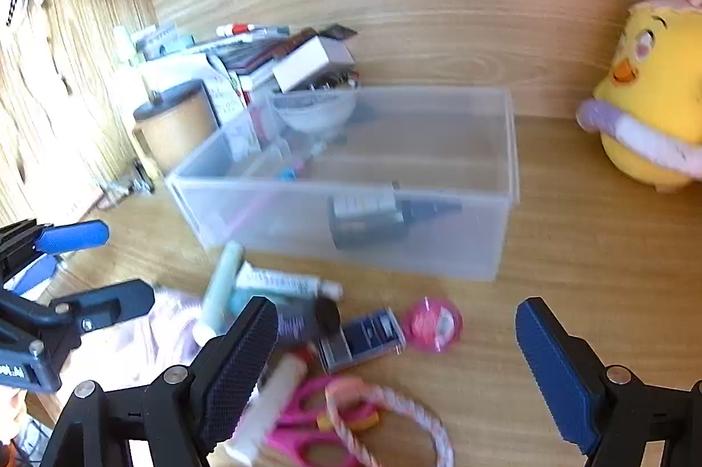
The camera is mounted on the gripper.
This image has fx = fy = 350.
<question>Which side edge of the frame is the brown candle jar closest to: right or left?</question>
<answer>left</answer>
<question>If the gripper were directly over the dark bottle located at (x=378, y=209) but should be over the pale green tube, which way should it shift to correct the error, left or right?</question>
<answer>left</answer>
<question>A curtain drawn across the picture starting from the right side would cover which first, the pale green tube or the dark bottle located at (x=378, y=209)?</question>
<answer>the dark bottle</answer>
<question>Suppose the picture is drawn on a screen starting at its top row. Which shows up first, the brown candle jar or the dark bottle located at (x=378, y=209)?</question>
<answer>the brown candle jar</answer>
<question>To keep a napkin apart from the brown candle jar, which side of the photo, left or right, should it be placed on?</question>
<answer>right</answer>
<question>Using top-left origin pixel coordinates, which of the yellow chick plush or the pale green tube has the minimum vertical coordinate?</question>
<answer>the yellow chick plush</answer>
